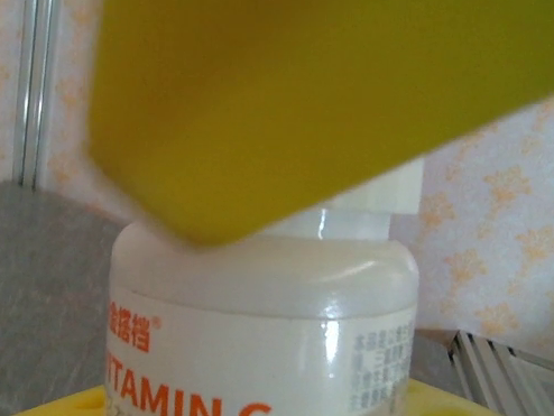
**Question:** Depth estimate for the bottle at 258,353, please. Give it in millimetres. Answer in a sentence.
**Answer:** I'd say 51 millimeters.

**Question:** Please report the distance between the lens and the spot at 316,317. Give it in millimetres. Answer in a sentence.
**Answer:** It's roughly 52 millimeters from the lens.

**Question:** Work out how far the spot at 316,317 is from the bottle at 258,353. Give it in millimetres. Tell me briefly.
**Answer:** Approximately 8 millimeters.

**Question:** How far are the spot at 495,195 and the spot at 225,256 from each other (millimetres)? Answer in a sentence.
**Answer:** They're about 630 millimeters apart.

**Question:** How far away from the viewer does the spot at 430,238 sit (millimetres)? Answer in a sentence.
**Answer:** It's 638 millimeters away.

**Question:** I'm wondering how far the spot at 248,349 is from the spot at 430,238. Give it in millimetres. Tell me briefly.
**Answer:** Around 627 millimeters.

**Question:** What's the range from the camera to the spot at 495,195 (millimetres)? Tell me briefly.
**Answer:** Looks like 608 millimeters.

